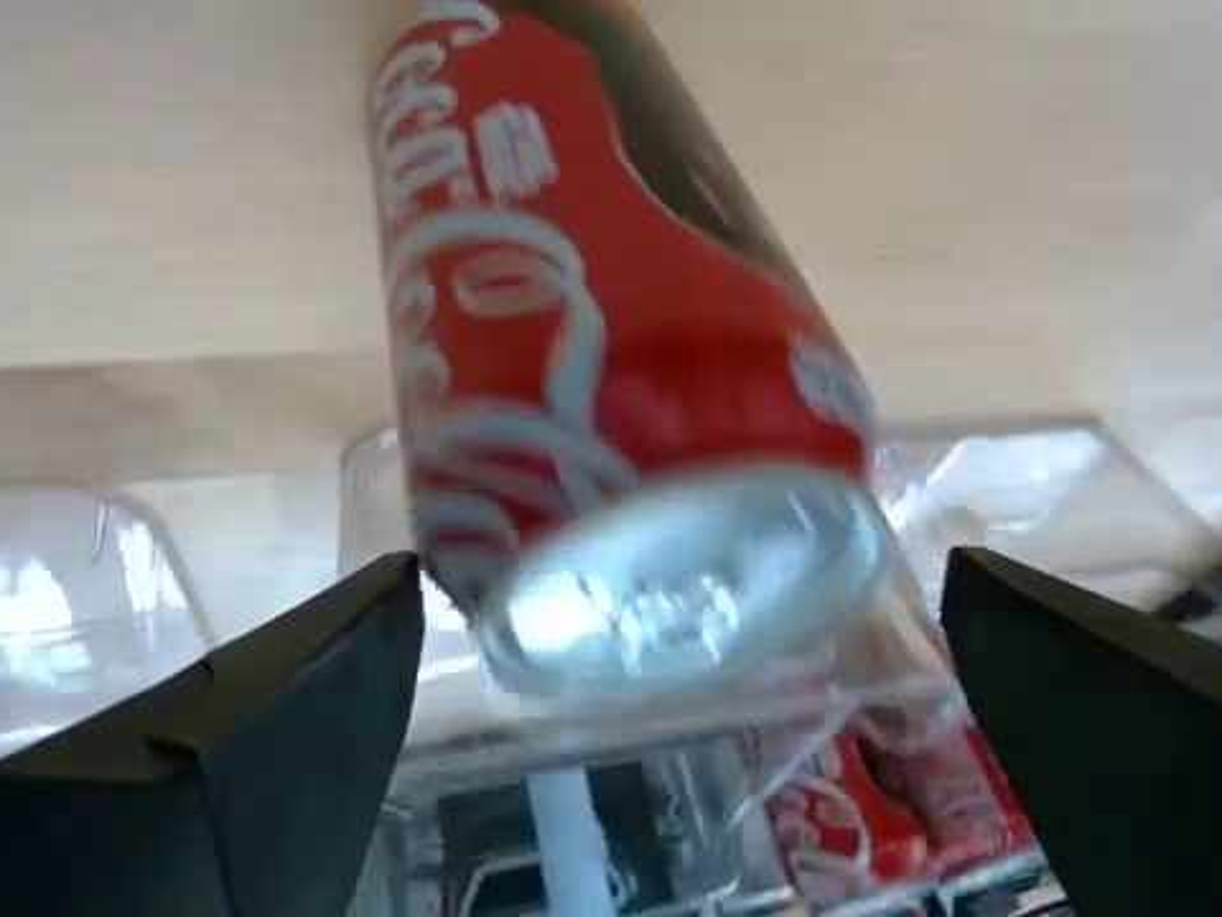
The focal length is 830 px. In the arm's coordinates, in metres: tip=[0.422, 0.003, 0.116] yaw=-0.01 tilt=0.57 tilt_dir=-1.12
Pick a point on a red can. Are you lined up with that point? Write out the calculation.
Red can: at (602, 357)
Going straight down, the gripper lands at: (669, 601)
Error right in the picture ~ -0.004 m
Error up in the picture ~ 0.029 m
Picture right, in the arm's axes = (cos(yaw), sin(yaw)) = (cos(-0.01), sin(-0.01)) = (1.000, -0.010)
Picture up, in the arm's axes = (-sin(yaw), cos(yaw)) = (0.010, 1.000)
Move = error right * picture right + error up * picture up = -0.004 * (1.000, -0.010) + 0.029 * (0.010, 1.000) = (-0.004, 0.029) m
Target = tip + move = (0.422, 0.003) + (-0.004, 0.029) = (0.418, 0.032) m
Length of the move = sqrt((-0.004)**2 + 0.029**2) = 0.029 m
Lined up (within 0.02 m)? 0.029 >= 0.02, so no
